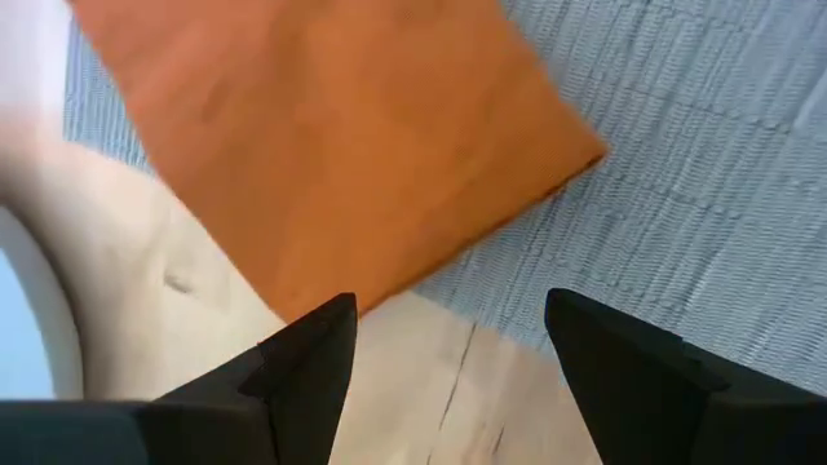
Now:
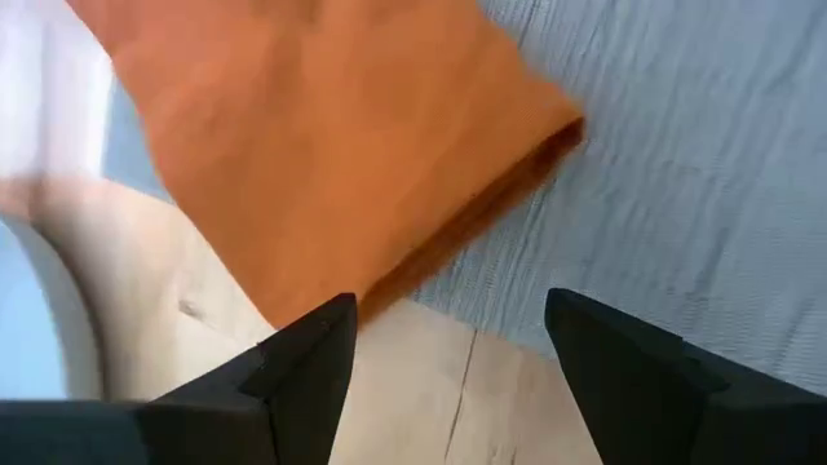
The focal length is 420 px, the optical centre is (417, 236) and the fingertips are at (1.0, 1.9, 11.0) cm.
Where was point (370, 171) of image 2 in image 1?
[385, 175]
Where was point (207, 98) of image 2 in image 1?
[199, 82]
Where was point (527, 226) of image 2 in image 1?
[532, 231]
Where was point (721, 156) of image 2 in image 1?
[718, 189]
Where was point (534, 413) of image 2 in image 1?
[525, 398]
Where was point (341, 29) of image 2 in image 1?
[359, 20]
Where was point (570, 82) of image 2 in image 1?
[587, 101]
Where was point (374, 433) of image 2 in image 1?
[369, 411]
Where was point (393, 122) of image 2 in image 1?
[412, 128]
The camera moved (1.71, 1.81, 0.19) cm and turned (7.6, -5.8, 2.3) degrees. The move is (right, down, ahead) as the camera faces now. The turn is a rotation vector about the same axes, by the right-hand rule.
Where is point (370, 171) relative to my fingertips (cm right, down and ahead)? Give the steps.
In image 1: (385, 175)
Lens distortion: small
Corrected for the turn = (385, 175) rotated by (-7.6, 5.8, -2.3) degrees = (426, 232)
Disparity in y = 232 - 171 = 61 px
Pixels from centre = 232 - 236 = -4 px
Depth = (focal length · move down - pixels from centre · move ahead) / disparity = (420 · 1.81 - (-4) · 0.19) / 61 = (760.2 - (-0.76)) / 61 = 760.96 / 61 = 12.5 cm
Right of the camera = (x - centre x) · depth / focal length = (370 - 417) · 12.5 / 420 = -1.4 cm
Down from the camera = (y - centre y) · depth / focal length = (171 - 236) · 12.5 / 420 = -1.9 cm
Offset = (right, down, depth) - fingertips = (-1.4, -1.9, 12.5) - (1.0, 1.9, 11.0) = (-2.4, -3.8, 1.5) cm
Between the fingers? no
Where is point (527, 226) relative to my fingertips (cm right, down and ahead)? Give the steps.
In image 1: (532, 231)
Lens distortion: small
Corrected for the turn = (532, 231) rotated by (-7.6, 5.8, -2.3) degrees = (581, 282)
Disparity in y = 282 - 226 = 56 px
Pixels from centre = 282 - 236 = 46 px
Depth = (focal length · move down - pixels from centre · move ahead) / disparity = (420 · 1.81 - 46 · 0.19) / 56 = (760.2 - 8.74) / 56 = 751.46 / 56 = 13.4 cm
Right of the camera = (x - centre x) · depth / focal length = (527 - 417) · 13.4 / 420 = 3.5 cm
Down from the camera = (y - centre y) · depth / focal length = (226 - 236) · 13.4 / 420 = -0.3 cm
Offset = (right, down, depth) - fingertips = (3.5, -0.3, 13.4) - (1.0, 1.9, 11.0) = (2.5, -2.2, 2.4) cm
Between the fingers? no
